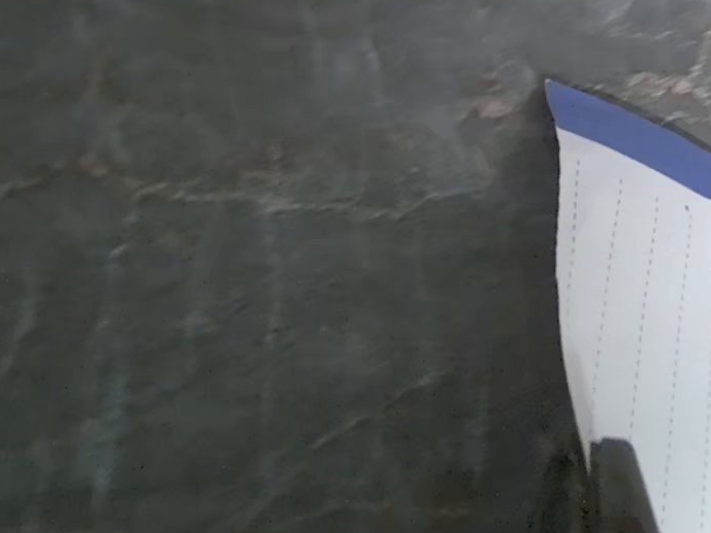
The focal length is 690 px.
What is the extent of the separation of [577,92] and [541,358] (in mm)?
41

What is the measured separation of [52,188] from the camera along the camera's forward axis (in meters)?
0.09

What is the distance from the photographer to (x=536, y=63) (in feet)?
0.35

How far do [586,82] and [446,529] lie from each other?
67 mm

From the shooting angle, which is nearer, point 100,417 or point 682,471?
point 100,417

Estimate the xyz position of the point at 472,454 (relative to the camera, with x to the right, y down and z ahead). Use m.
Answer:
(0.018, 0.025, 0.109)

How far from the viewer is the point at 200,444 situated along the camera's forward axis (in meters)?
0.10

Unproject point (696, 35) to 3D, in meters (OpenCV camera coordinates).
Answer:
(0.064, -0.040, 0.118)

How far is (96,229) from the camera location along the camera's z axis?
0.09 m

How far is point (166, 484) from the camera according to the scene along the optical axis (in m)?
0.10

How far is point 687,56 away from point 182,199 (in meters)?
0.09

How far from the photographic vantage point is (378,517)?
105 millimetres

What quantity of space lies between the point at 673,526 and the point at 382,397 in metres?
0.06

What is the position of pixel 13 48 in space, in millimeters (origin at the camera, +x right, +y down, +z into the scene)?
(-35, -23, 87)

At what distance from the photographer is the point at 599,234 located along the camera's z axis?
11.1 centimetres

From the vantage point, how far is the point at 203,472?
0.10 m

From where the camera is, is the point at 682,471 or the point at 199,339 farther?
the point at 682,471

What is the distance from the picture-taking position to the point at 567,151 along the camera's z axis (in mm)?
109

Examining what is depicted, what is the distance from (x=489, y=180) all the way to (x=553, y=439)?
0.131ft
